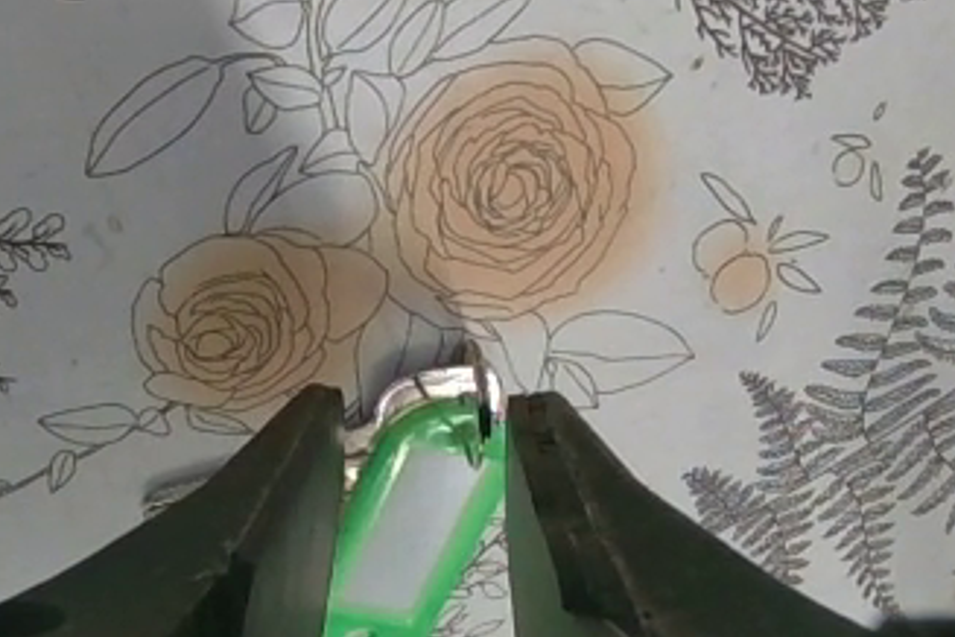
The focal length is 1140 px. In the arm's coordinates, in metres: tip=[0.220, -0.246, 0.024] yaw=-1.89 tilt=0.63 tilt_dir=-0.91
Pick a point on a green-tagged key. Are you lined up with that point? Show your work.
Green-tagged key: at (413, 539)
Spot straight below the gripper: (379, 369)
Error right in the image ~ 0.004 m
Error up in the image ~ -0.029 m
Image right, in the arm's axes = (cos(yaw), sin(yaw)) = (cos(-1.89), sin(-1.89)) = (-0.314, -0.949)
Image up, in the arm's axes = (-sin(yaw), cos(yaw)) = (0.949, -0.314)
Move = error right * image right + error up * image up = 0.004 * (-0.314, -0.949) + (-0.029) * (0.949, -0.314) = (-0.029, 0.005) m
Goal = tip + move = (0.220, -0.246) + (-0.029, 0.005) = (0.191, -0.241) m
Length of the move = sqrt((-0.029)**2 + 0.005**2) = 0.029 m
Lined up (within 0.02 m)? 0.029 >= 0.02, so no
